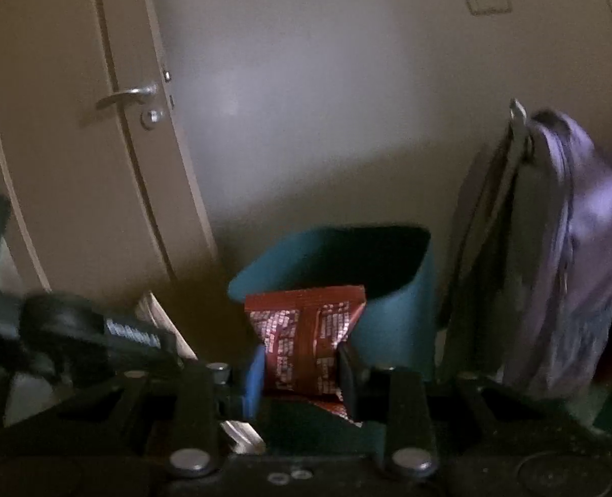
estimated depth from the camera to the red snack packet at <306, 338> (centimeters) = 12.8
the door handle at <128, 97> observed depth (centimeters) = 70.8
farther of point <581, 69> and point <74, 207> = point <74, 207>
